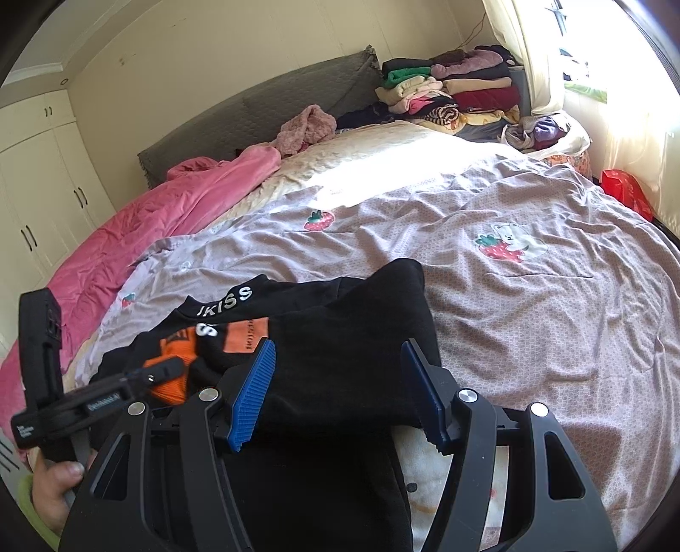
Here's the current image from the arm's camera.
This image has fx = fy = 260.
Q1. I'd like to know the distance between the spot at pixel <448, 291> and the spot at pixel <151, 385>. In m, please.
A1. 0.274

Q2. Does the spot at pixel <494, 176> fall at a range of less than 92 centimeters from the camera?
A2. Yes

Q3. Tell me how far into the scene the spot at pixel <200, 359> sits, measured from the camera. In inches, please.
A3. 8.0

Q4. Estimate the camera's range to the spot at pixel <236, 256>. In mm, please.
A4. 459

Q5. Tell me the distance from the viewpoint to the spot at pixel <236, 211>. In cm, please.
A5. 81.9

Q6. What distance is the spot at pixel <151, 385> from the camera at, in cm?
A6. 15.2

